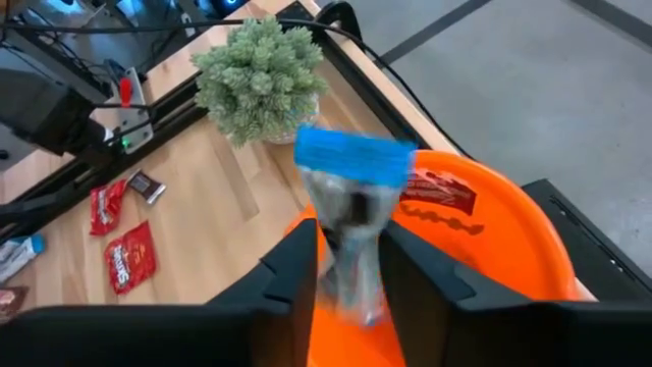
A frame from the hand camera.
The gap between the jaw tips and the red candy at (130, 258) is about 426 millimetres.
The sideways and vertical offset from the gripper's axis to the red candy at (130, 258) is 266 millimetres to the left and 192 millimetres down.
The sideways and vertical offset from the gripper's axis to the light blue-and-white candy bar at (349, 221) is 3 millimetres to the left and 10 millimetres up.
